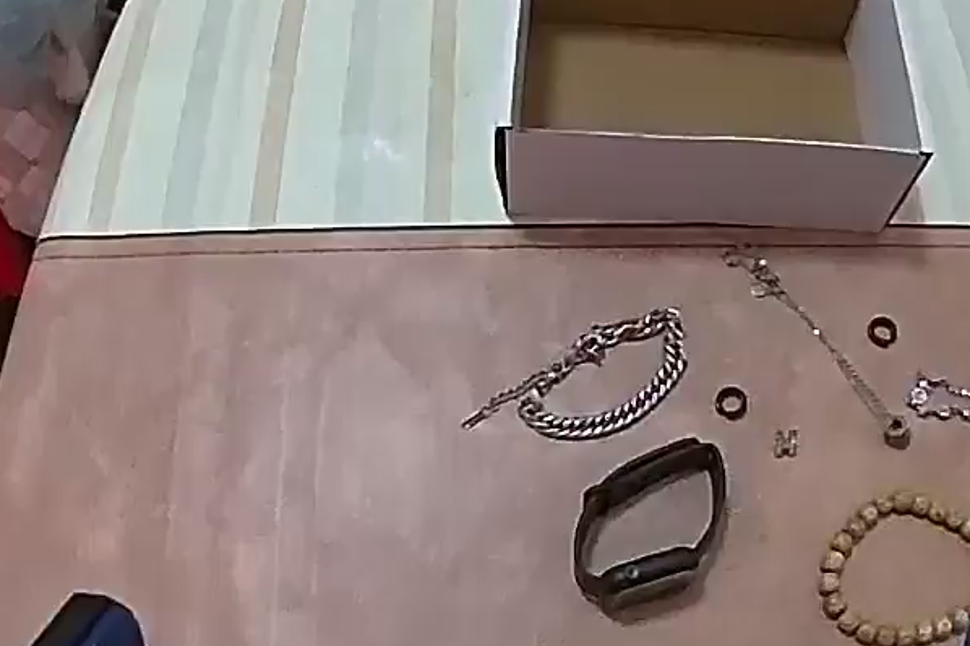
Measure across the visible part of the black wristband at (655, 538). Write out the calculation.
Physical span ≈ 5.6 cm
Opposite edges: (629, 462), (674, 593)
Span in the image = √((674 - 629)² + (593 - 462)²) = 139 px
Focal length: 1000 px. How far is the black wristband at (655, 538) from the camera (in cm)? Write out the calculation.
Depth = focal length × physical span / span in the image = 1000 × 5.6 / 139 = 40.3 cm
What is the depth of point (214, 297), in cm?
43.7
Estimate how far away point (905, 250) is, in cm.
45.3
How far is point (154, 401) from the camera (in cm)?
41.5
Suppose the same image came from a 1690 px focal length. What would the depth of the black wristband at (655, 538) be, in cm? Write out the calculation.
Depth = focal length × physical span / span in the image = 1690 × 5.6 / 139 = 68.1 cm
